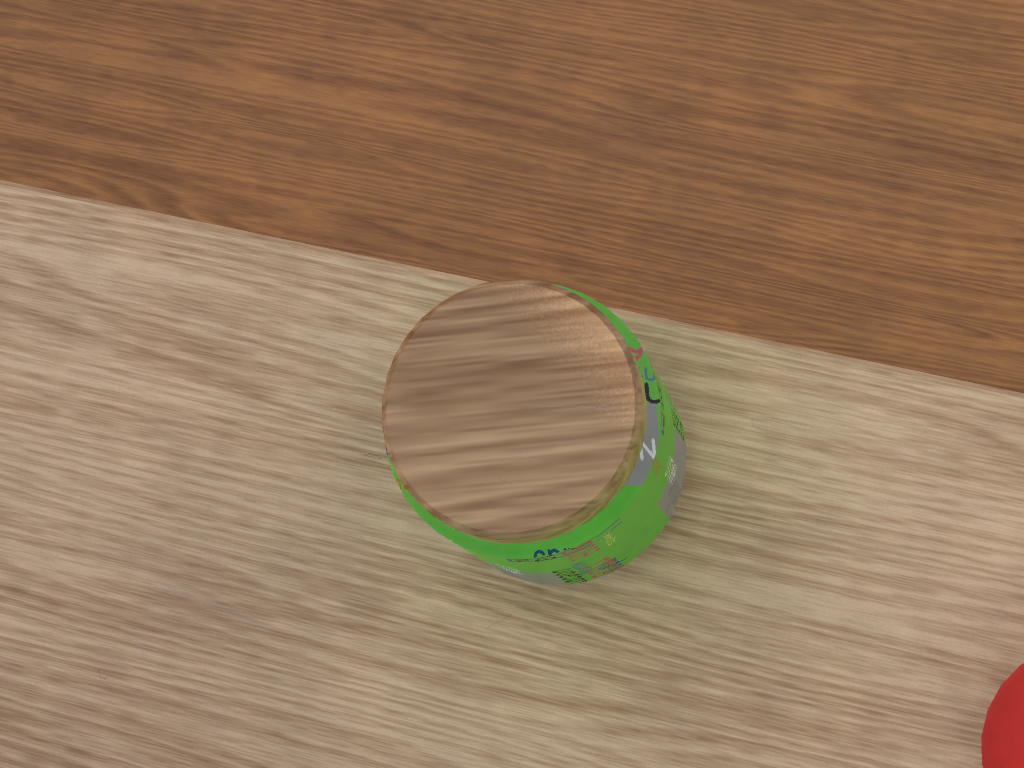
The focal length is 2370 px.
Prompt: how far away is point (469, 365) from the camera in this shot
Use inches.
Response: 28.3

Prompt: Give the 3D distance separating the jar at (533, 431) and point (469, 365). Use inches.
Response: 1.1

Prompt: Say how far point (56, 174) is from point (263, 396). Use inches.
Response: 31.9

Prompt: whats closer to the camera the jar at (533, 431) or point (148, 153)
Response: jar at (533, 431)

